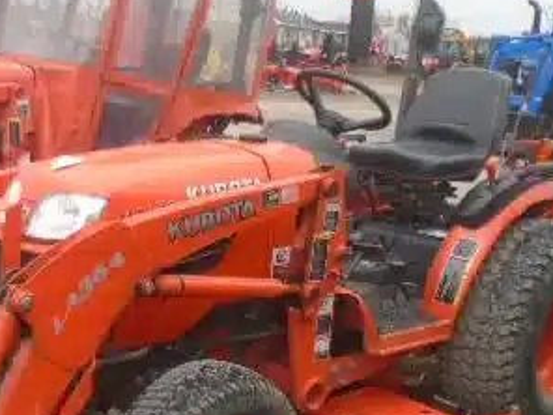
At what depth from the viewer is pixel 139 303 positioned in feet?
10.1

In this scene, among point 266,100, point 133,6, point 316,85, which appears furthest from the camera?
point 266,100

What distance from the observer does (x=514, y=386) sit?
3.81 meters

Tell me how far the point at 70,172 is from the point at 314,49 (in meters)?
21.8

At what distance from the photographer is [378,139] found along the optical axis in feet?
15.7

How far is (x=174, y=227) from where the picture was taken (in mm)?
2880

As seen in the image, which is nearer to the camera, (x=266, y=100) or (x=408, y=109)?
(x=408, y=109)

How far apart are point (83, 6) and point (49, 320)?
10.8 ft

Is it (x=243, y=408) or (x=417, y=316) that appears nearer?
(x=243, y=408)

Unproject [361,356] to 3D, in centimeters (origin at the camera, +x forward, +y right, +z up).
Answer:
(366, 29, -51)

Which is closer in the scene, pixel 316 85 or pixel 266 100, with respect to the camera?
pixel 316 85

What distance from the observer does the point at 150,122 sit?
217 inches

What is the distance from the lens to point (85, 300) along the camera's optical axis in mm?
2618

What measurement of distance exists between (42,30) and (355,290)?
8.95ft

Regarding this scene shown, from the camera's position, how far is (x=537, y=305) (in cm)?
384

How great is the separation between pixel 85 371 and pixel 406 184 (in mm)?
1922

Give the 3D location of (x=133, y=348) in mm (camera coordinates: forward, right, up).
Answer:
(3194, -431, -426)

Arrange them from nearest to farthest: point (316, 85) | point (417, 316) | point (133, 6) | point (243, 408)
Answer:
1. point (243, 408)
2. point (417, 316)
3. point (316, 85)
4. point (133, 6)

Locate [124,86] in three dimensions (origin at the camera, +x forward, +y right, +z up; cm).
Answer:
(545, -78, 61)

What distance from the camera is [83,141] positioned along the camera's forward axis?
5493 millimetres

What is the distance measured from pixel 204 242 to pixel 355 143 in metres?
1.44

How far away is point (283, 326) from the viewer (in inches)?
137

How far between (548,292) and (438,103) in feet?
3.03
